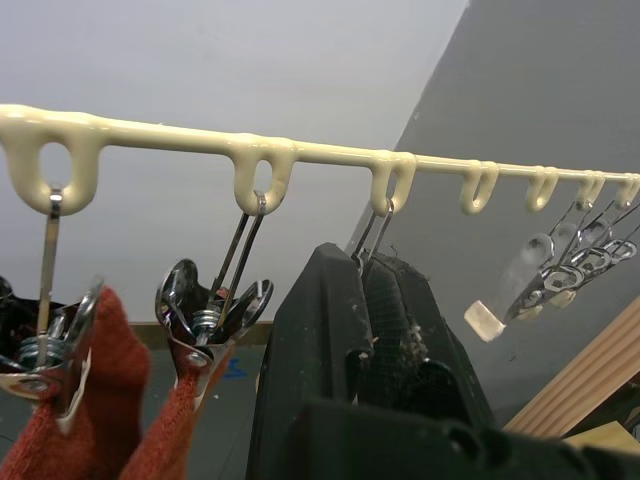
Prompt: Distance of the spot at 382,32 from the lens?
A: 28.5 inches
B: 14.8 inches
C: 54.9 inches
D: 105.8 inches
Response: A

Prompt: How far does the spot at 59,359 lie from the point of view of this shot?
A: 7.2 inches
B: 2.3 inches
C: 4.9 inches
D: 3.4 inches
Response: C

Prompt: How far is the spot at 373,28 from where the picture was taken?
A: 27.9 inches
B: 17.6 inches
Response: A

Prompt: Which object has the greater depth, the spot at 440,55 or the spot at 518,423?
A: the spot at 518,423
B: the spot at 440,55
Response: B

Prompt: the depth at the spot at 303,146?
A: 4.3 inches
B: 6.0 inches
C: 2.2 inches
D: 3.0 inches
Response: A

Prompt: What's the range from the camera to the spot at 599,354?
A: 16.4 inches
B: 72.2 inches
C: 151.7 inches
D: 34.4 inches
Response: A

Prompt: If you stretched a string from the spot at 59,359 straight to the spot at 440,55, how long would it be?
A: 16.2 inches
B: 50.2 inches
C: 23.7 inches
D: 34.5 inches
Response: D

